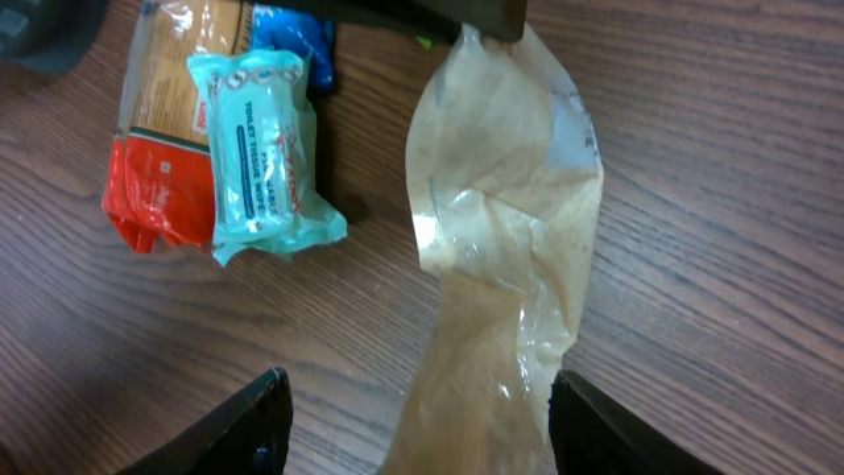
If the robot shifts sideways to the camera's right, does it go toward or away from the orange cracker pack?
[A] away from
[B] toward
A
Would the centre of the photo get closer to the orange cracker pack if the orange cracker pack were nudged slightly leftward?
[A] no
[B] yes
A
